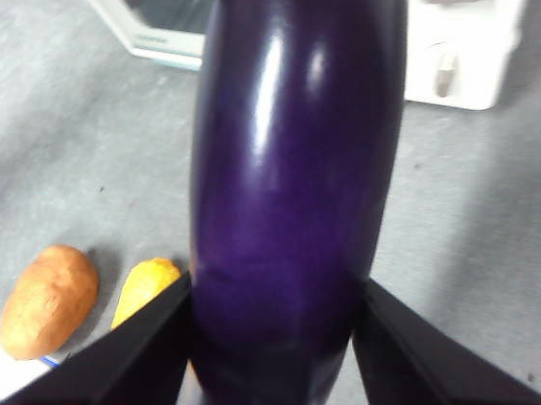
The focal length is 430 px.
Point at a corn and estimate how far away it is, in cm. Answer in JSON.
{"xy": [145, 286], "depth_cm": 33.6}
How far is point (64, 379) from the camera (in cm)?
7.0
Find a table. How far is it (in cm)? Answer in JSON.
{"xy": [493, 239], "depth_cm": 31.7}
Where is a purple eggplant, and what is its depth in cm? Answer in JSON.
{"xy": [296, 143], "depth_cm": 7.4}
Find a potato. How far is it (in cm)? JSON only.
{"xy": [48, 301], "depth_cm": 34.2}
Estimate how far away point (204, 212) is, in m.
0.085
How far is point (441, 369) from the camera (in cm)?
7.2
